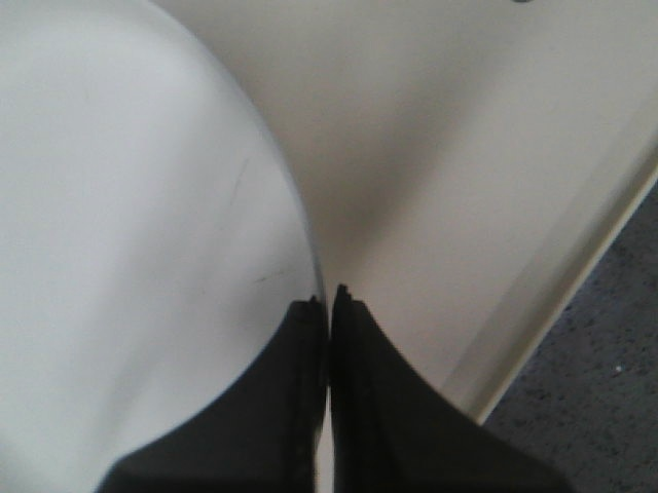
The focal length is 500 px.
Of pixel column 51, row 383 and pixel column 459, row 449, the one nearer the lens is pixel column 459, row 449.
The distance from the camera to pixel column 143, row 210 is 0.154 meters.
Pixel column 121, row 188 lies at roughly 0.155 meters from the camera.
The vector from pixel column 143, row 210 to pixel column 121, row 188 has a length of 0.009 meters.
The range from the camera to pixel column 475, row 29 is 0.209 meters.
Measured from the camera, pixel column 412, row 375 is 0.086 meters away.
Pixel column 567, row 232 has a depth from the camera of 0.196 meters.
Between pixel column 459, row 449 and pixel column 475, row 29, the distance is 0.186 meters.
